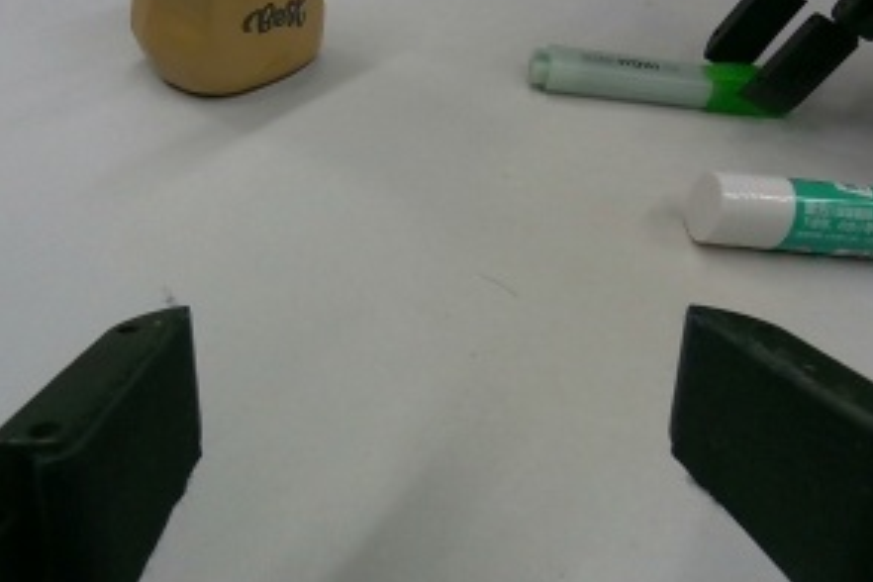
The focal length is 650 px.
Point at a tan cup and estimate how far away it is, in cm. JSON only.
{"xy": [224, 16], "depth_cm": 25.1}
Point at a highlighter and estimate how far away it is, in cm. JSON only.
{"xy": [630, 78], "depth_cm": 29.0}
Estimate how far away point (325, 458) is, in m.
0.17
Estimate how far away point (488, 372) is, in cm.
18.7
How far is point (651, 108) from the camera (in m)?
0.30
